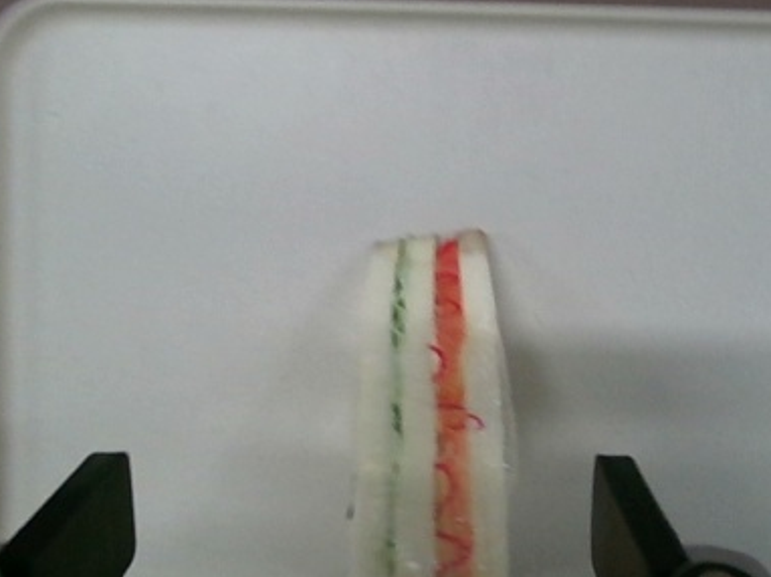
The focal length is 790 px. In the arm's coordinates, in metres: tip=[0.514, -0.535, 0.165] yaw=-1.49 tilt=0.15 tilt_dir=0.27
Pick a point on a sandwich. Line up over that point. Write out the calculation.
Sandwich: at (432, 436)
Where the gripper would land: (401, 356)
Error right in the picture: about 0.011 m
Error up in the picture: about -0.022 m
Picture right, in the arm's axes = (cos(yaw), sin(yaw)) = (cos(-1.49), sin(-1.49)) = (0.081, -0.997)
Picture up, in the arm's axes = (-sin(yaw), cos(yaw)) = (0.997, 0.081)
Move = error right * picture right + error up * picture up = 0.011 * (0.081, -0.997) + (-0.022) * (0.997, 0.081) = (-0.021, -0.013) m
Goal = tip + move = (0.514, -0.535) + (-0.021, -0.013) = (0.493, -0.548) m
Length of the move = sqrt((-0.021)^2 + (-0.013)^2) = 0.025 m
Lined up before the move (within 0.02 m)? 0.025 >= 0.02, so no
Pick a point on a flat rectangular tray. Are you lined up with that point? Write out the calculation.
Flat rectangular tray: at (182, 228)
Where the gripper would land: (401, 356)
Error right in the picture: about -0.093 m
Error up in the picture: about 0.046 m
Picture right, in the arm's axes = (cos(yaw), sin(yaw)) = (cos(-1.49), sin(-1.49)) = (0.081, -0.997)
Picture up, in the arm's axes = (-sin(yaw), cos(yaw)) = (0.997, 0.081)
Move = error right * picture right + error up * picture up = -0.093 * (0.081, -0.997) + 0.046 * (0.997, 0.081) = (0.038, 0.096) m
Goal = tip + move = (0.514, -0.535) + (0.038, 0.096) = (0.552, -0.439) m
Length of the move = sqrt(0.038^2 + 0.096^2) = 0.103 m
Lined up (within 0.02 m)? 0.103 >= 0.02, so no
